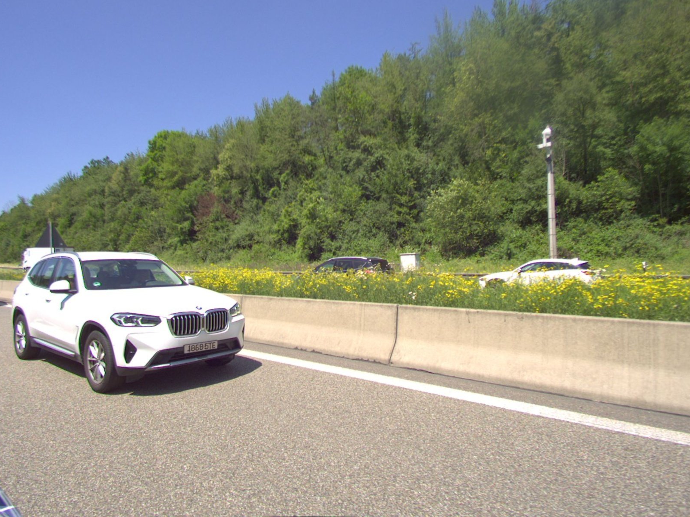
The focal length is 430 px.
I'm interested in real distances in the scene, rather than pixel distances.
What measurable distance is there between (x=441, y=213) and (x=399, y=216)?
790cm

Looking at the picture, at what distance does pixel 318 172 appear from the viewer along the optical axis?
2503 inches

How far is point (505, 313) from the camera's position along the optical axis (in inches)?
212

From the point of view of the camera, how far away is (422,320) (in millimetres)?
5996

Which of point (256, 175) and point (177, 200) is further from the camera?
point (256, 175)

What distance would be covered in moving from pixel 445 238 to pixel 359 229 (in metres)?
11.1

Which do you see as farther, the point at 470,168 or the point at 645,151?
the point at 470,168

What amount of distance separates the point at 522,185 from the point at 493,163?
21.8 ft

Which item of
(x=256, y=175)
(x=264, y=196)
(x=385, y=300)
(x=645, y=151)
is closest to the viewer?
(x=385, y=300)

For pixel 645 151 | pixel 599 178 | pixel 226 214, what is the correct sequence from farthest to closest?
pixel 226 214 > pixel 599 178 > pixel 645 151

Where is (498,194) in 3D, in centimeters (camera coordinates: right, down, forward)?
(1196, -491, 3481)

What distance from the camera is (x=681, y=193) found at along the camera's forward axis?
95.5 ft

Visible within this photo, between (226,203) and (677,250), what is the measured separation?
50025 millimetres

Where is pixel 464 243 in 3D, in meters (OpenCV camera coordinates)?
(8.52, -1.03, 31.57)

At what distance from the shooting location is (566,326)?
497 centimetres

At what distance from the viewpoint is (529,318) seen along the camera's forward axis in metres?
5.24

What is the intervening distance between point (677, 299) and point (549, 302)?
1171 millimetres

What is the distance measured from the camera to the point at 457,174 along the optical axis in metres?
37.8

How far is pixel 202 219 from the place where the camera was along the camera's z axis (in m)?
58.5

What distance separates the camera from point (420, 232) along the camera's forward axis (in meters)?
38.5

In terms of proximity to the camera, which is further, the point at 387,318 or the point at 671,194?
the point at 671,194

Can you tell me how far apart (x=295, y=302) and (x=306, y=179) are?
4941 centimetres

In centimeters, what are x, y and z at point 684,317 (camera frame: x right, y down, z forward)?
(343, 58, 464)
